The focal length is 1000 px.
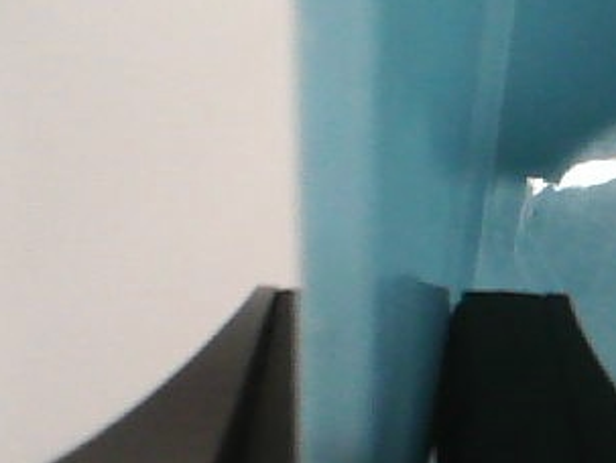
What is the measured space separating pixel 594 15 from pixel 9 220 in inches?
6.26

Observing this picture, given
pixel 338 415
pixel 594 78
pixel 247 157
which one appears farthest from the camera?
pixel 247 157

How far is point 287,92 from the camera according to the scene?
263 millimetres

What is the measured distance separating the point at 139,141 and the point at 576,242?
0.125 metres

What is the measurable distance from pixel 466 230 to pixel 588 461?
9.3 centimetres

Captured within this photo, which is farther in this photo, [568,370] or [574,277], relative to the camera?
[574,277]

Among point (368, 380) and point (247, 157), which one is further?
point (247, 157)

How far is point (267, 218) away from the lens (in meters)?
0.262

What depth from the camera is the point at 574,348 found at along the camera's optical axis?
0.333ft

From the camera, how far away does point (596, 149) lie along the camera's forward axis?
18.6 centimetres

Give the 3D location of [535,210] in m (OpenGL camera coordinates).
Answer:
(0.043, 0.004, -0.186)

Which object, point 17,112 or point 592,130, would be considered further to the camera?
point 17,112

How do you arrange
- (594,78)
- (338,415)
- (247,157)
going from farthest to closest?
(247,157) → (594,78) → (338,415)

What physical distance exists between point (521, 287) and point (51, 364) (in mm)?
127

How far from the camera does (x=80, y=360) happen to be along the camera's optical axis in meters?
0.258

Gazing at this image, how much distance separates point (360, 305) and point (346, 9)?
3.32 inches

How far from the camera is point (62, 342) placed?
0.258 meters

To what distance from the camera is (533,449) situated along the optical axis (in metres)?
0.085

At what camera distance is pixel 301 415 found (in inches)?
3.73

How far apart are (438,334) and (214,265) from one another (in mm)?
158

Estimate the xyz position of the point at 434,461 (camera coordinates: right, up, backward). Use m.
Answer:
(0.013, -0.024, -0.106)

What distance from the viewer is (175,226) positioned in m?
0.264

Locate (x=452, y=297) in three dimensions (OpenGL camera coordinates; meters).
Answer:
(0.024, -0.011, -0.165)
